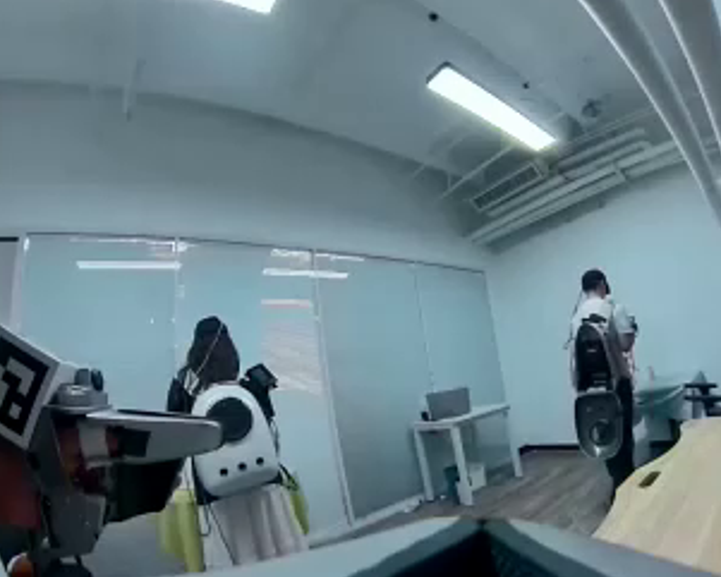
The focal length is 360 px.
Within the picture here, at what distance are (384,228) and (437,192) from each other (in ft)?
3.296

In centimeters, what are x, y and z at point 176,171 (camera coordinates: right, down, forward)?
(-153.6, -96.0, 301.4)

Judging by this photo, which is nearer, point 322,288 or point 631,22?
point 631,22

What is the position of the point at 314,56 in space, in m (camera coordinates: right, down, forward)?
(-0.425, -1.737, 2.649)

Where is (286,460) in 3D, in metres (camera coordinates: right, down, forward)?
(-0.632, 1.303, 2.713)

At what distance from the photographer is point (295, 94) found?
10.048 ft

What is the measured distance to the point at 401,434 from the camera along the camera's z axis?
3.207m

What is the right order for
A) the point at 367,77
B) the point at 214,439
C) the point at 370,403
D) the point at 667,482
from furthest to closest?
the point at 370,403
the point at 367,77
the point at 667,482
the point at 214,439

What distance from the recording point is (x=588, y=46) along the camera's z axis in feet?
7.055

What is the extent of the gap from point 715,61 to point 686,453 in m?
1.382

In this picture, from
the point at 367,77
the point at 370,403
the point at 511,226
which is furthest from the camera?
the point at 511,226

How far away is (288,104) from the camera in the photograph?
3.172 meters

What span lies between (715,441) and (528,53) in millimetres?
2863

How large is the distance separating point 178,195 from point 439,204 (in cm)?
275.1

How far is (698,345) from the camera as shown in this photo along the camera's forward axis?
2266 millimetres

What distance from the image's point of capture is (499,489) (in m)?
2.806

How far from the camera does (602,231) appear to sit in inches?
128.15

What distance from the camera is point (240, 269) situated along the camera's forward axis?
3.069 metres

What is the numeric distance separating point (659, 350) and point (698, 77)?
270.5 centimetres

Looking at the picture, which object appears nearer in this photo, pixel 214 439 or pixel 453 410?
pixel 214 439

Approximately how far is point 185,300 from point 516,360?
344.0cm

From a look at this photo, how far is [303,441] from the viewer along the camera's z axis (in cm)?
281.4

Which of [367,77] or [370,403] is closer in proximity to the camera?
[367,77]
